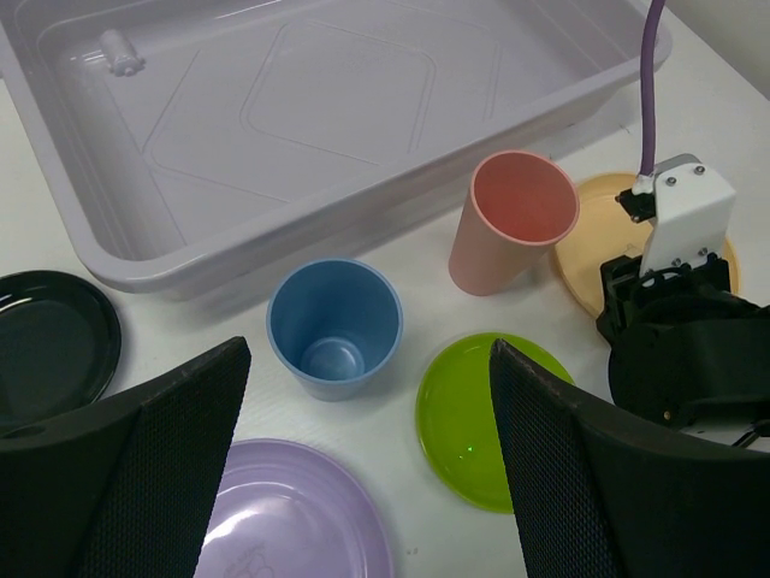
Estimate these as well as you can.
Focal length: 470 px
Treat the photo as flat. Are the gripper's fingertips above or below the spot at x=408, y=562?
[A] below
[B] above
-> [B]
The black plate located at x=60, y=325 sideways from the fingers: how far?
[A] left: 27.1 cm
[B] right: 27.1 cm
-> [A]
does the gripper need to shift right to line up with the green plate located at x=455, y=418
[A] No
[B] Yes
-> [B]
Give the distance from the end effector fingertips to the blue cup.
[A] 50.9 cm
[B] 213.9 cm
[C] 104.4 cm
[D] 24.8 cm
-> [D]
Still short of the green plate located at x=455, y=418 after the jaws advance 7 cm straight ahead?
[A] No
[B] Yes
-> [B]
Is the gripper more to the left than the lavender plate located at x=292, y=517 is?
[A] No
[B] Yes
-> [A]
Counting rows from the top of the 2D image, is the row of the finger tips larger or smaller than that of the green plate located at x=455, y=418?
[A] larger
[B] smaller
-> [B]
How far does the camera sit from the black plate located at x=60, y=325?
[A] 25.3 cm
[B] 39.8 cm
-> [B]
